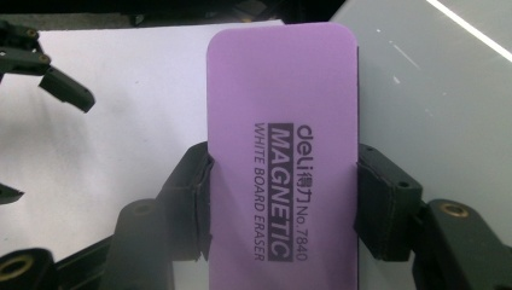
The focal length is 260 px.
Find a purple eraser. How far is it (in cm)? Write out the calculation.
Pixel: (283, 68)
Endpoints: (213, 156), (356, 156)
Size in pixels = 356 - 213 = 143 px
True size: about 4.7 cm
Depth = focal length * true size / size in pixels = 260 * 4.7 / 143 = 8.5 cm
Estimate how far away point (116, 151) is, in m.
0.262
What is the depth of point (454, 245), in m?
0.054
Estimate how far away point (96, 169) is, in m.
0.246
